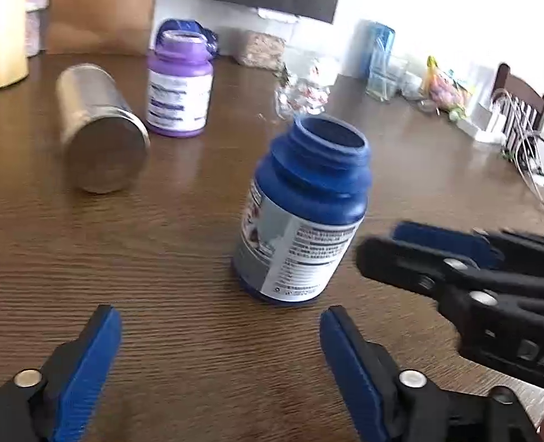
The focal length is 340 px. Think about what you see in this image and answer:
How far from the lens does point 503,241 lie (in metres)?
0.149

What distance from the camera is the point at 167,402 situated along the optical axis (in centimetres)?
15.1

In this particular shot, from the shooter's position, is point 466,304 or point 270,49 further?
point 270,49

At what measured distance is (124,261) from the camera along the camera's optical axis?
0.209 metres

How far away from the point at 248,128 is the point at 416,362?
0.316 m

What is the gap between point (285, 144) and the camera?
0.551 feet

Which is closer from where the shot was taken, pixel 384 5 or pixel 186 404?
pixel 186 404

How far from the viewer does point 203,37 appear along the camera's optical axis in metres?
0.298

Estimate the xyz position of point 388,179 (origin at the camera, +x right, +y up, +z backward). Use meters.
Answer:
(0.145, 0.050, -0.407)

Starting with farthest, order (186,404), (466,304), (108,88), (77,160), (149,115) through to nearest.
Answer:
(149,115)
(108,88)
(77,160)
(186,404)
(466,304)

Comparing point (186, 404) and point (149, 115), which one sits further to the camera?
point (149, 115)

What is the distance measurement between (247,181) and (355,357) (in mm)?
244

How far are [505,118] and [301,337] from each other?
2.812 feet

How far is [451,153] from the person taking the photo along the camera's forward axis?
58.0 cm

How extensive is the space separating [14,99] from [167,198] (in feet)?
0.962

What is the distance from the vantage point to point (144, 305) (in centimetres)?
19.0

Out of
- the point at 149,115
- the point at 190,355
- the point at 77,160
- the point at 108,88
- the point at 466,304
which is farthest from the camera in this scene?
the point at 149,115

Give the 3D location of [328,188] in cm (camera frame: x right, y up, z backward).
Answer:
(2.7, 1.5, -16.0)

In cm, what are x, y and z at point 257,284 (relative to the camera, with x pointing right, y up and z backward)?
(-0.8, -3.7, -19.9)

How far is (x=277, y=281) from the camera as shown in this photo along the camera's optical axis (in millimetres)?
192

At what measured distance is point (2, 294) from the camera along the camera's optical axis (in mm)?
159

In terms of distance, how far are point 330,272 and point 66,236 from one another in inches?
7.04

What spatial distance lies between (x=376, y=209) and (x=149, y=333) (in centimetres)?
25.3
